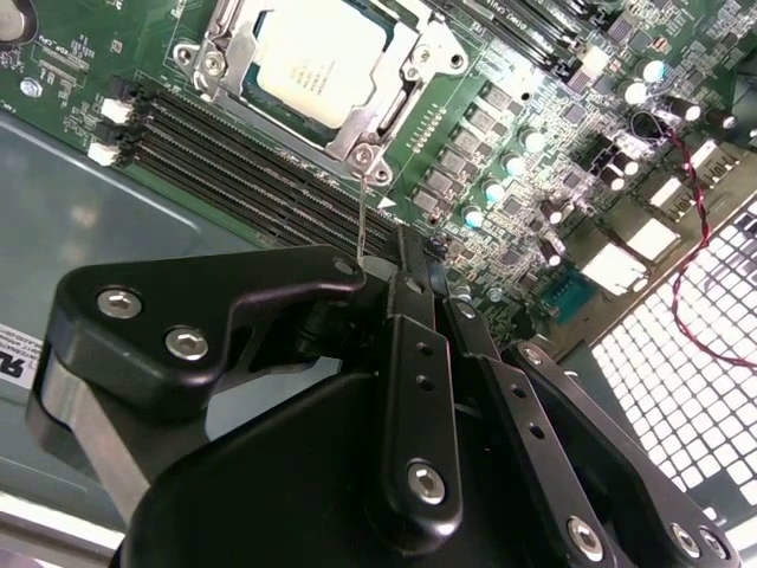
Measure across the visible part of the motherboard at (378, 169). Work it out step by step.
Physical span ≈ 25.8 cm
Edge pixels: (116, 169), (736, 169)
Apparent span = 736 - 116 = 620 px
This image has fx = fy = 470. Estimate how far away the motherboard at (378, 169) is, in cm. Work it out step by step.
Distance from the camera = focal length · physical span / apparent span = 470 · 25.8 / 620 = 19.6 cm
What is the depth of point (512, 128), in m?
0.20
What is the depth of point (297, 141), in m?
0.20
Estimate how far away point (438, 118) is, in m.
0.20
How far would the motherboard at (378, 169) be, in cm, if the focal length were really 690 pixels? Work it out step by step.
Distance from the camera = focal length · physical span / apparent span = 690 · 25.8 / 620 = 28.7 cm
